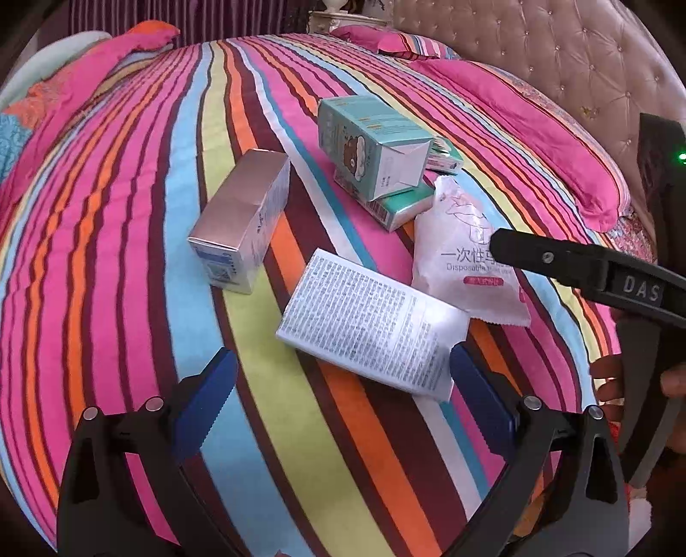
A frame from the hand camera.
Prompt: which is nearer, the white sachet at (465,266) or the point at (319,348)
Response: point at (319,348)

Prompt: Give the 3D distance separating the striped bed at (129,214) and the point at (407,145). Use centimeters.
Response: 22.2

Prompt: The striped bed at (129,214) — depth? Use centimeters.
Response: 16.3

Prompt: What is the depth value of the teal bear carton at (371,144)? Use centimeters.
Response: 14.0

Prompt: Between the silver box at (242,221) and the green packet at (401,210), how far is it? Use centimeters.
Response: 10.8

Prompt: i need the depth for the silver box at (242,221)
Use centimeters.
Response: 12.1

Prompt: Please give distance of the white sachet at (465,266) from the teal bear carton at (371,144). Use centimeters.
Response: 9.1

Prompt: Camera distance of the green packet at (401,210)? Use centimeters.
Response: 17.8

